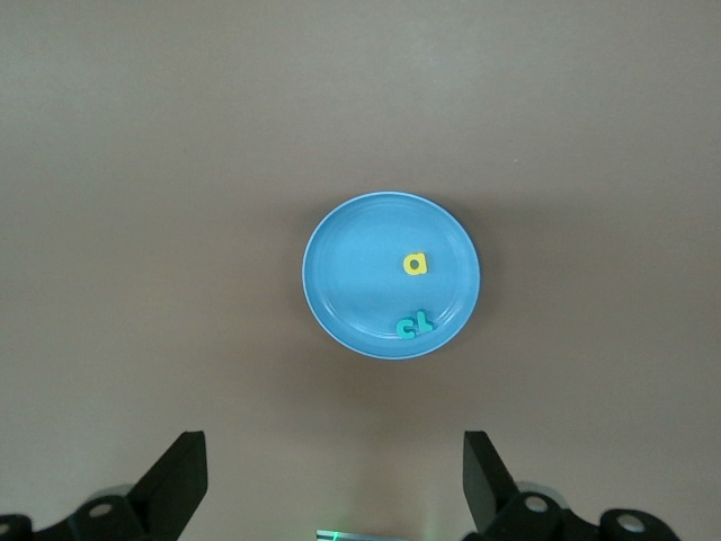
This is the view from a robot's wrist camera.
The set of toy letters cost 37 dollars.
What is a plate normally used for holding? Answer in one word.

Food

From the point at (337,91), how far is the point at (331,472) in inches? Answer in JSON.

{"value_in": 19.6}

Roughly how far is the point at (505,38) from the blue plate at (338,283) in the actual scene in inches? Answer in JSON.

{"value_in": 12.0}

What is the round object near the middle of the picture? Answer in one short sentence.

It is a blue plate.

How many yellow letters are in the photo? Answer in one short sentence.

There is one yellow letter.

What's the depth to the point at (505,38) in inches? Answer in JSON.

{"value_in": 16.4}

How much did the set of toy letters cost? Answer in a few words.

37 dollars

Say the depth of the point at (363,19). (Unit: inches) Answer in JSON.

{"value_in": 16.8}

